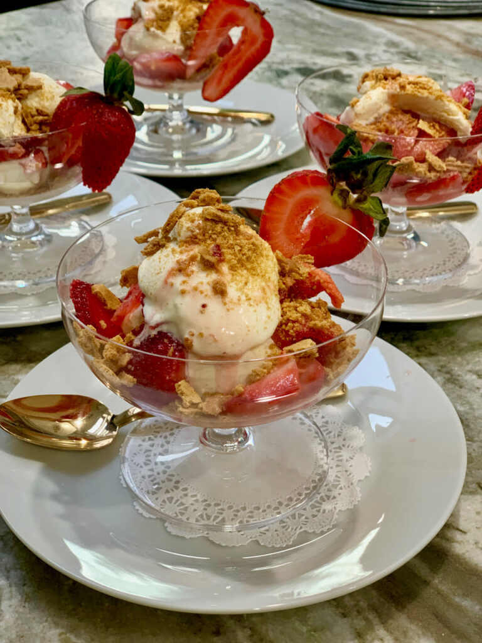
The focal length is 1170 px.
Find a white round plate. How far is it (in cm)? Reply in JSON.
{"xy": [257, 135], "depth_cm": 78.0}
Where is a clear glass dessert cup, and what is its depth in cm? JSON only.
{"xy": [221, 421], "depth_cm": 43.9}
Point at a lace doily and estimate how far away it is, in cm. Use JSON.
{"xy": [278, 530], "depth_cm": 45.1}
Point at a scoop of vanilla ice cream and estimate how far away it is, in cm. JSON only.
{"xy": [213, 286], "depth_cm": 44.2}
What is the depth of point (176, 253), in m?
0.455
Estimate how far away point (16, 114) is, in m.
0.599
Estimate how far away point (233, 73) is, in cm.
76.1
